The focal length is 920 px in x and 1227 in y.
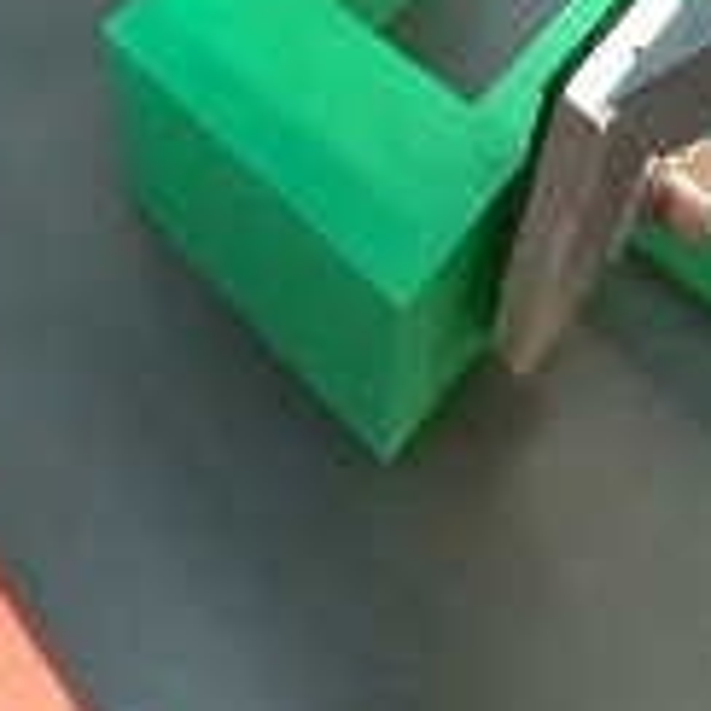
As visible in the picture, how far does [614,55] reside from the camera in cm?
12.0

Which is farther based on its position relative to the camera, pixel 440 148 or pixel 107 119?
pixel 107 119

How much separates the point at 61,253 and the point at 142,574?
4.9cm

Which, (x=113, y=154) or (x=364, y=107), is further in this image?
(x=113, y=154)

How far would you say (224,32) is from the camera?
0.138m

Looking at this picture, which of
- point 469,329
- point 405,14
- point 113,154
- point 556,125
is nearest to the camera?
point 556,125

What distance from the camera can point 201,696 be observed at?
0.122 metres

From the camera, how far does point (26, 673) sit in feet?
0.223

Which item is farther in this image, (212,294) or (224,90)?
(212,294)

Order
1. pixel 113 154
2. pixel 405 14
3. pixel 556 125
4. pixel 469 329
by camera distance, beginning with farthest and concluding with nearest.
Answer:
pixel 405 14 > pixel 113 154 > pixel 469 329 > pixel 556 125

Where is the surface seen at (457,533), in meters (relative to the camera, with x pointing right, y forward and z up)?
(0.014, 0.135, -0.019)

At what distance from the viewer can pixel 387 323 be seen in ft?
0.392

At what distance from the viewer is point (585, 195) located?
124 mm

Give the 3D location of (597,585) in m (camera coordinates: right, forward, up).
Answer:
(0.033, 0.133, -0.024)

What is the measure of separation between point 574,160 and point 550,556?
0.140ft

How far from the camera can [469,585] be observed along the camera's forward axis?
132 millimetres

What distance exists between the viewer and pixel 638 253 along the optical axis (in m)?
0.161

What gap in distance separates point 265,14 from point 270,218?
0.028 metres

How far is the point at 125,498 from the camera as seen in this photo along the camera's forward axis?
0.443 ft

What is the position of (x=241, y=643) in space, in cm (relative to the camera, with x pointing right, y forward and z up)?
(-1.6, 12.6, -3.0)

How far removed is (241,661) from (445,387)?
0.146 ft

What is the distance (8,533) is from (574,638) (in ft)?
0.266
